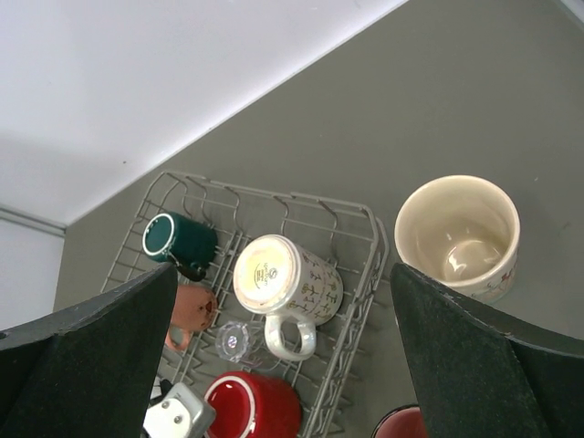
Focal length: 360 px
(1) Measure the sideways offset of the upright cream mug @ 459,235 from the jaws.
Solution: right 18.5 cm
(2) I need to know whether the upturned cream mug @ 283,279 is less than 41 cm from the hand's fingertips. Return a boolean.
Solution: true
(3) How far ahead of the fingertips is the upright cream mug @ 459,235, measured along the gripper's pointing direction?
Solution: 15.5 cm
